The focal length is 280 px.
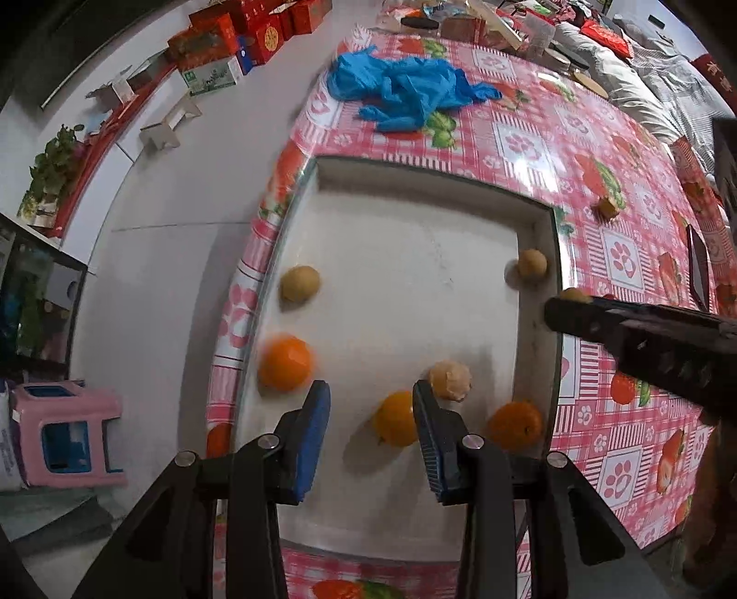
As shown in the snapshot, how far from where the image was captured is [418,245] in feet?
0.74

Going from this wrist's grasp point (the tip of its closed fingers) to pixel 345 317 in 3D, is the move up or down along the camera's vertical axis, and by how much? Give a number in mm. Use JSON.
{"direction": "up", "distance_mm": 33}

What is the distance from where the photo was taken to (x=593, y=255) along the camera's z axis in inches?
9.09

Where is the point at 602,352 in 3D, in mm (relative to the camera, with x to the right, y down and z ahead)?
(225, 37, 207)

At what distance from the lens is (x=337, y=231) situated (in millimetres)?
227

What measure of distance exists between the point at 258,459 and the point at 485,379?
0.18 meters

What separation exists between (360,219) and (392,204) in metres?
0.03

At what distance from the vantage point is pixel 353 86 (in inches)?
10.06

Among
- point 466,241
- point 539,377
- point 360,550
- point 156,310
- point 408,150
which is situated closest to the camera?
point 360,550

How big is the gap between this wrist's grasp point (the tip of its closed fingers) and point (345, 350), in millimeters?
77

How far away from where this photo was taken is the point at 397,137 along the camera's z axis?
0.853 feet

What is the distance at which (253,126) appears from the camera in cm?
98.6

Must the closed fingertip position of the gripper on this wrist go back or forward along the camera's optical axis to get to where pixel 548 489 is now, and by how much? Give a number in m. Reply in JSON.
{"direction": "back", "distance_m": 0.077}

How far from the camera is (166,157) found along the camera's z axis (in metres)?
0.97

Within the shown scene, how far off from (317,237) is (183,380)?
0.81 m

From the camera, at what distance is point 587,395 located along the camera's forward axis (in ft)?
0.65

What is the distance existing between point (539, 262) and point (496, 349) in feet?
0.26

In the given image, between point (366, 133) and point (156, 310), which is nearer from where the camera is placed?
point (366, 133)

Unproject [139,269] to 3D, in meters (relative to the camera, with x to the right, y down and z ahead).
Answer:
(-0.913, -0.180, 0.833)

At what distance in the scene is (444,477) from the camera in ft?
0.22

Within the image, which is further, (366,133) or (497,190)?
(366,133)

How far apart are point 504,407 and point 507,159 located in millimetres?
257

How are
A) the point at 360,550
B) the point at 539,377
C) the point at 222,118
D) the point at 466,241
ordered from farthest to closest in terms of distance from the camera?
the point at 222,118 → the point at 466,241 → the point at 539,377 → the point at 360,550

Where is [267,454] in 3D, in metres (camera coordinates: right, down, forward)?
(-0.030, 0.040, 0.070)

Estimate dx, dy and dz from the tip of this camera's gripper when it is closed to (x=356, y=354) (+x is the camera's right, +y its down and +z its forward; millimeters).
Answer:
(-11, -6, 74)

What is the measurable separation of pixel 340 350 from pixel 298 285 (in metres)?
0.06

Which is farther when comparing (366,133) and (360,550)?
(366,133)
